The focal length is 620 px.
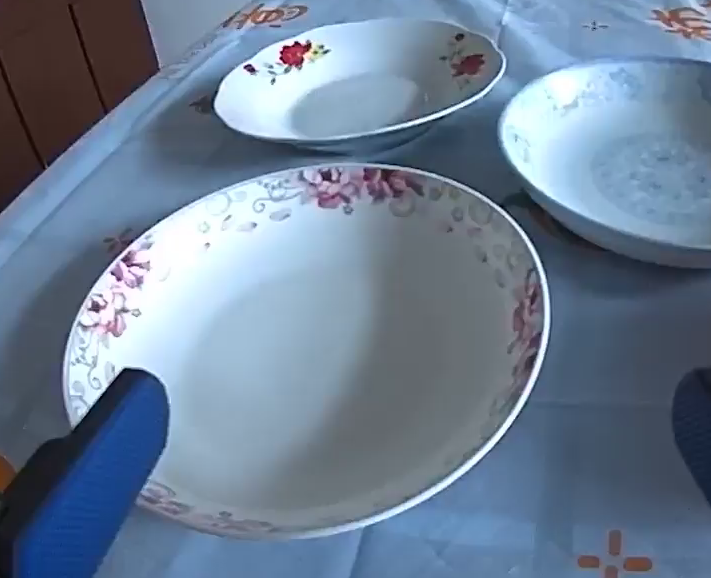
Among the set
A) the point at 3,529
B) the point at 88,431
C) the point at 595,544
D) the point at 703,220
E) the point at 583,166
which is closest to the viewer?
the point at 3,529

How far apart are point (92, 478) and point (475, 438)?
11.3 centimetres

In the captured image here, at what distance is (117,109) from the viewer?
1.462ft

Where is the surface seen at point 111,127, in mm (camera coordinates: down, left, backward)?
(-115, 186, -424)

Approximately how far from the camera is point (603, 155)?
0.289m

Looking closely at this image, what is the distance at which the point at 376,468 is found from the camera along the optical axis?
189mm

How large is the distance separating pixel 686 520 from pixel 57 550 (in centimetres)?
16.4

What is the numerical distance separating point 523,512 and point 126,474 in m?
0.122

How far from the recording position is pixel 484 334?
215mm

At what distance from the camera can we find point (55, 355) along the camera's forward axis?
254 mm

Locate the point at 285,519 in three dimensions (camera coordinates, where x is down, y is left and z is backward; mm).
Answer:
(69, 22, -172)

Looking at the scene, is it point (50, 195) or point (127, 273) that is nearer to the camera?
point (127, 273)

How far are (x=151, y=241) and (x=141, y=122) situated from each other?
205 millimetres

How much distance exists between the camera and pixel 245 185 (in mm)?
272

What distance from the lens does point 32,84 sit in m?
1.877

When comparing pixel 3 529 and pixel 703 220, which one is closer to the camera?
pixel 3 529

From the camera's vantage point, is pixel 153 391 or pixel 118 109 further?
pixel 118 109

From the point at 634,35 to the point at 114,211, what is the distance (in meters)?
0.394

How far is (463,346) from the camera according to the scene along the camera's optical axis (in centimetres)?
21.7

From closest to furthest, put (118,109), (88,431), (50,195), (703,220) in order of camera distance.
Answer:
(88,431), (703,220), (50,195), (118,109)

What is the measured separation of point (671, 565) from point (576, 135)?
22.6 centimetres

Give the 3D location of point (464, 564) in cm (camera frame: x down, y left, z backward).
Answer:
(8.1, -3.0, -16.5)

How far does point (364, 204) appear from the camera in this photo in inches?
10.61
